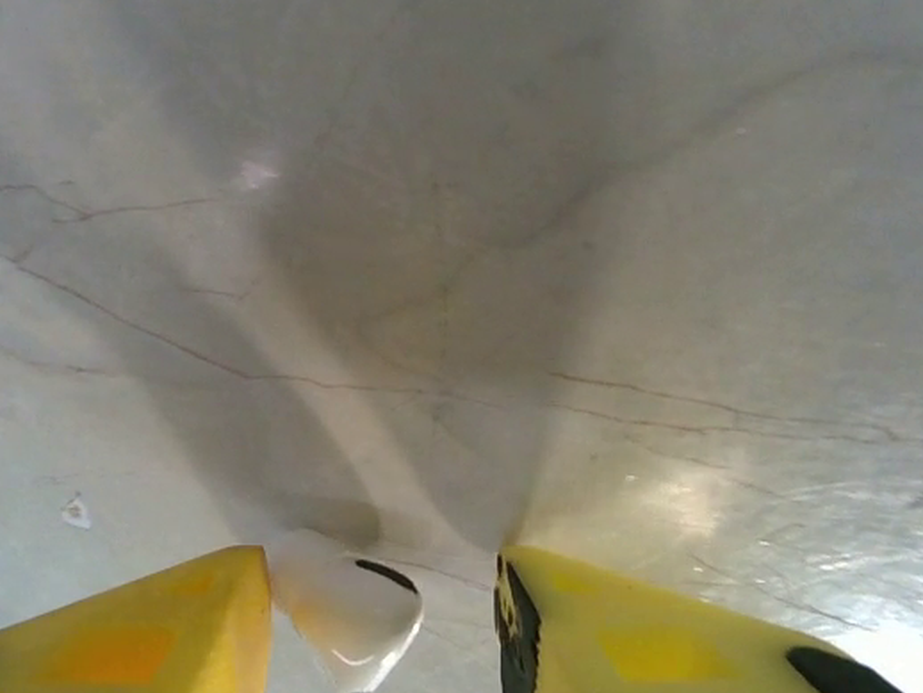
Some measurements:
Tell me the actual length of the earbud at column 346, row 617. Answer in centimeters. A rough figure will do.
2 centimeters.
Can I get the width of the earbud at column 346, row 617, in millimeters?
16 millimeters or so.
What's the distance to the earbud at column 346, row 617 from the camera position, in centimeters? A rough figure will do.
9 centimeters or so.
